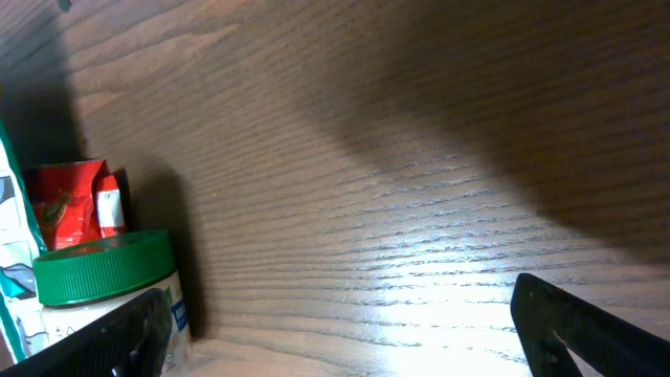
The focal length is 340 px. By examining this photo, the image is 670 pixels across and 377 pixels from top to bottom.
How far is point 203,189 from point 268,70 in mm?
79

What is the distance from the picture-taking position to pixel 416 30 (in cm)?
13.1

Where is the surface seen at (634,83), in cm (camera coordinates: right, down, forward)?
(9.4, -3.2, 10.4)

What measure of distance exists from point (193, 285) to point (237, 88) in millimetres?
126

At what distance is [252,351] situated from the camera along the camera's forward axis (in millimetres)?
199

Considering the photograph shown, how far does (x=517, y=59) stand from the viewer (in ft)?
0.384

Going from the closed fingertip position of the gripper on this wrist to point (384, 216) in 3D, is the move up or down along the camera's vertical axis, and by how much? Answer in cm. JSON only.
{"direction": "up", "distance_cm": 2.2}

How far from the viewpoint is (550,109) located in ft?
0.377

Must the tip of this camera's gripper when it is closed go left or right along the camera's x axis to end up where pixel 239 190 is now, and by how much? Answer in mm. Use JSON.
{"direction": "left", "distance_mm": 50}

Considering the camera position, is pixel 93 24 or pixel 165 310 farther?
pixel 93 24

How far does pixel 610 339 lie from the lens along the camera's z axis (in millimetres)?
62

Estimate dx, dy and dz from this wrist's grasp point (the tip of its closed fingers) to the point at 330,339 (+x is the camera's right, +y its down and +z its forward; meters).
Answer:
(-0.001, 0.043, 0.078)

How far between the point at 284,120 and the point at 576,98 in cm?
11.7

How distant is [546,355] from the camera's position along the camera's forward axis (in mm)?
82

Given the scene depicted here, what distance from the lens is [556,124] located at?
0.377ft

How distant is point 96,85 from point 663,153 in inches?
11.63

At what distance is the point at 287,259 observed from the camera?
0.177 m

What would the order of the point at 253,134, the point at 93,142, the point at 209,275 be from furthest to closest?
the point at 93,142
the point at 209,275
the point at 253,134

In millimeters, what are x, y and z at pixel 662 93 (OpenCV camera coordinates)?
(100, -28, 102)

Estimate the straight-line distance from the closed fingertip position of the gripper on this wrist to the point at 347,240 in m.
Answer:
0.065

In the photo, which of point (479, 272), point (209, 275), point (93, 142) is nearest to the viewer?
point (479, 272)

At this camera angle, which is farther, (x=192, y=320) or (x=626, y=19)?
(x=192, y=320)

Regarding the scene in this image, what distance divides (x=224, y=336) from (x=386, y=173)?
14.7cm

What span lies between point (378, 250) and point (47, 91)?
0.918 ft

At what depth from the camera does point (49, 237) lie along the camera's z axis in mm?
227

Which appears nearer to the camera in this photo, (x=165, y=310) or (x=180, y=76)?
(x=165, y=310)

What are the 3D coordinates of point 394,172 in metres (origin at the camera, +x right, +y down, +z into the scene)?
(0.026, -0.006, 0.143)
